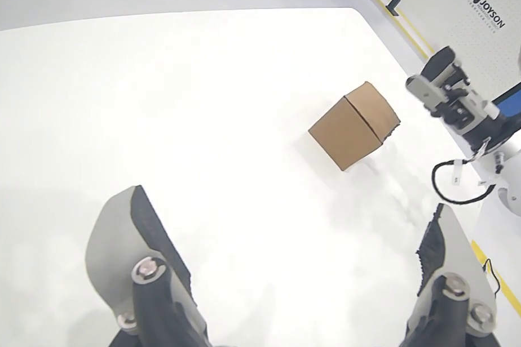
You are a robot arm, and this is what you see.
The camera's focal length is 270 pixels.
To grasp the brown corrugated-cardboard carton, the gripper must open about 11.4 cm.
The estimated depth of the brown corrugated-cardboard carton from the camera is 36.4 cm.
